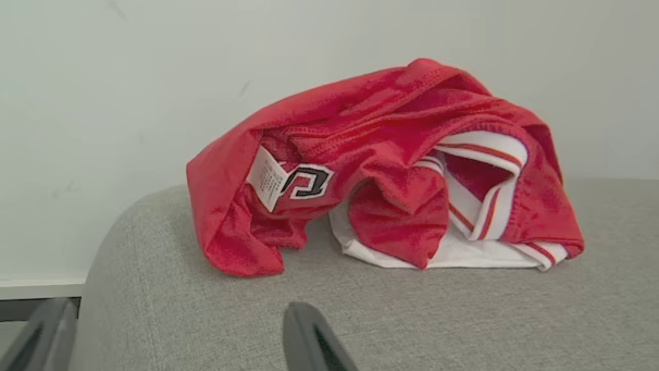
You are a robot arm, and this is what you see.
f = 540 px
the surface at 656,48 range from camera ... 88 cm
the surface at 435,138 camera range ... 31 cm
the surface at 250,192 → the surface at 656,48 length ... 75 cm
